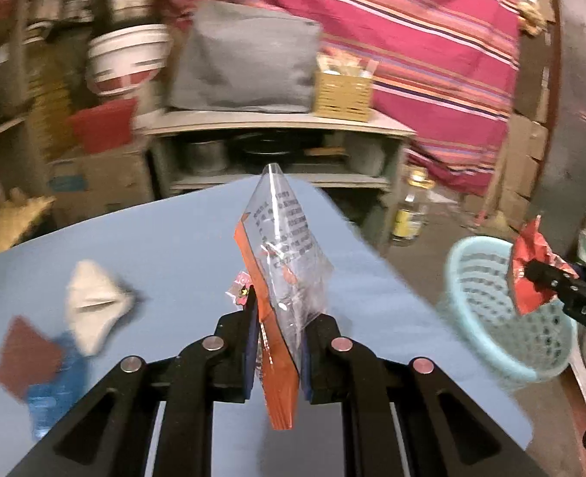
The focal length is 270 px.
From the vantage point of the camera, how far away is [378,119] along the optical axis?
75.6 cm

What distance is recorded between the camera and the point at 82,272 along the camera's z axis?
0.769 ft

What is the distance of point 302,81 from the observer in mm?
668

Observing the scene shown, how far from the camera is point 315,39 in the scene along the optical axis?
60.4 centimetres

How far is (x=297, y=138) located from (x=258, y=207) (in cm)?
78.6

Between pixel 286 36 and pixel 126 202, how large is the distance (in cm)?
63.1

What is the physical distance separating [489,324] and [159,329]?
535 millimetres

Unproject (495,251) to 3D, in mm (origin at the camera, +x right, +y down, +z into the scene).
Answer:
(338, 26, 349)

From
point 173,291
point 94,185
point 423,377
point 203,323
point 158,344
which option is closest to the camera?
point 423,377

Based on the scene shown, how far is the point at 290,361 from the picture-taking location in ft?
0.28

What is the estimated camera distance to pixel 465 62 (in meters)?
0.85

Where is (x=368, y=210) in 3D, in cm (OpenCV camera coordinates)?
(29.6, -10.7, 101.8)

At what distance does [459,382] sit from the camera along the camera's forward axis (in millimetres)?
189

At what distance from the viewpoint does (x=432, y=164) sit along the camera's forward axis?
47.30 inches

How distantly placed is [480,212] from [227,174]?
1.42m

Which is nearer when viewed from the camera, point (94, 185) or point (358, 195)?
point (94, 185)

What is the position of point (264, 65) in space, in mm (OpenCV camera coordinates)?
(-75, -483, 630)

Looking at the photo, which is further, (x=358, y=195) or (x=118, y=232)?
(x=358, y=195)

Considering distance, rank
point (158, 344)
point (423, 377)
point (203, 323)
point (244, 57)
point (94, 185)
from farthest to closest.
point (244, 57), point (94, 185), point (203, 323), point (158, 344), point (423, 377)

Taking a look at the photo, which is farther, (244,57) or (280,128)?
(280,128)

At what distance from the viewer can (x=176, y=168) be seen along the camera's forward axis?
78.1 centimetres

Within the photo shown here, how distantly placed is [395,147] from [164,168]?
0.70 meters

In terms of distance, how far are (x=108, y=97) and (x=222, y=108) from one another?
1.350ft
